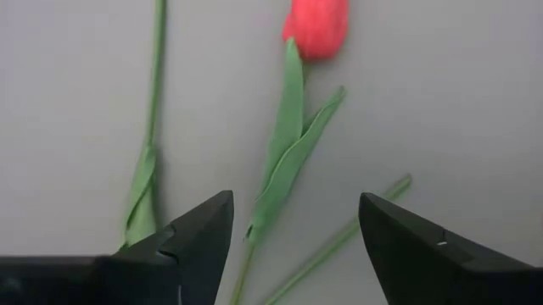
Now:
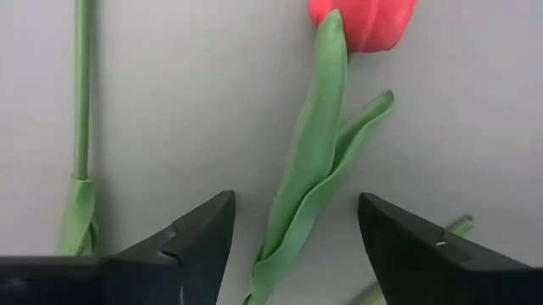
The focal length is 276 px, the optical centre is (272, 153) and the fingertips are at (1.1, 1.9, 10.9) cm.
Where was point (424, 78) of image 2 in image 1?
[365, 76]
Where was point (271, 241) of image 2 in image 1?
[264, 184]
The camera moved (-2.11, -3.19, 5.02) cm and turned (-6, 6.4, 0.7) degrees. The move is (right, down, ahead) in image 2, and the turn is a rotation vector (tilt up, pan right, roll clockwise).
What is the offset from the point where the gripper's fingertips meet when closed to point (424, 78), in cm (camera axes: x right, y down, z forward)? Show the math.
Same point in image 1: (365, 76)
Lens distortion: small
Without the rotation = (365, 76) rotated by (6, -6.4, -0.7) degrees = (333, 46)
Parallax in x = 333 - 424 = -91 px
Pixels from centre = 333 - 272 = 61 px
Depth = (focal length · move right - pixels from centre · move ahead) / parallax = (276 · (-2.11) - 61 · 5.02) / (-91) = (-582.36 - 306.22) / (-91) = -888.58 / (-91) = 9.8 cm
Right of the camera = (x - centre x) · depth / focal length = (424 - 272) · 9.8 / 276 = 5.4 cm
Down from the camera = (y - centre y) · depth / focal length = (78 - 153) · 9.8 / 276 = -2.7 cm
Offset = (right, down, depth) - fingertips = (5.4, -2.7, 9.8) - (1.1, 1.9, 10.9) = (4.3, -4.6, -1.1) cm
If I closed now, would that point be between the fingertips? no
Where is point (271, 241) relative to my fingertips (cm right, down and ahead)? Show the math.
Same point in image 1: (264, 184)
Lens distortion: small
Without the rotation = (264, 184) rotated by (6, -6.4, -0.7) degrees = (233, 155)
Parallax in y = 155 - 241 = -86 px
Pixels from centre = 155 - 153 = 2 px
Depth = (focal length · move down - pixels from centre · move ahead) / parallax = (276 · (-3.19) - 2 · 5.02) / (-86) = (-880.44 - 10.04) / (-86) = -890.48 / (-86) = 10.4 cm
Right of the camera = (x - centre x) · depth / focal length = (271 - 272) · 10.4 / 276 = 0.0 cm
Down from the camera = (y - centre y) · depth / focal length = (241 - 153) · 10.4 / 276 = 3.3 cm
Offset = (right, down, depth) - fingertips = (0.0, 3.3, 10.4) - (1.1, 1.9, 10.9) = (-1.1, 1.4, -0.5) cm
If I closed now, would that point be between the fingertips? maybe
